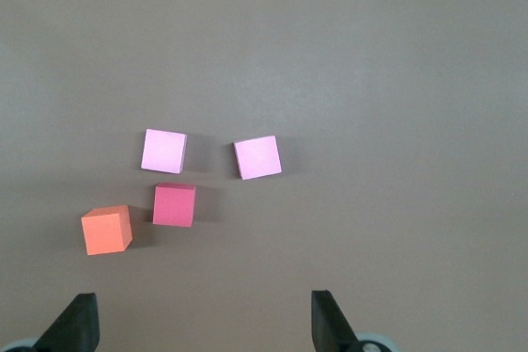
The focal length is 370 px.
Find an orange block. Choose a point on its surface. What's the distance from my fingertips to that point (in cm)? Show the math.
Where the fingertips would meet: pixel (205, 296), depth ≈ 16.4 cm
Orange block: pixel (107, 226), depth ≈ 56.6 cm
Ahead = object depth - fingertip depth = 56.6 - 16.4 = 40.2 cm
Right of the fingertips ≈ -17.9 cm
Down from the fingertips ≈ 3.7 cm
Total distance = sqrt(ahead^2 + right^2 + down^2) = sqrt(40.2^2 + (-17.9)^2 + 3.7^2) = 44.2 cm
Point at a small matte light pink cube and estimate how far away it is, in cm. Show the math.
Location: (257, 155)
Edge pixels: (238, 161), (279, 153)
Apparent size = sqrt((279 - 238)^2 + (161 - 153)^2) = 42 px
Physical size ≈ 6.4 cm
Depth = focal length * physical size / apparent size = 370 * 6.4 / 42 = 56.4 cm
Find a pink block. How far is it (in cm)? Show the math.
Location: (174, 198)
Edge pixels: (172, 225), (176, 183)
Apparent size = sqrt((176 - 172)^2 + (225 - 183)^2) = 42 px
Physical size ≈ 6.6 cm
Depth = focal length * physical size / apparent size = 370 * 6.6 / 42 = 58.1 cm
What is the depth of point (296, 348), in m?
0.662
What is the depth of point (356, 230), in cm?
64.1
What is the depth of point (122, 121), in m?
0.615
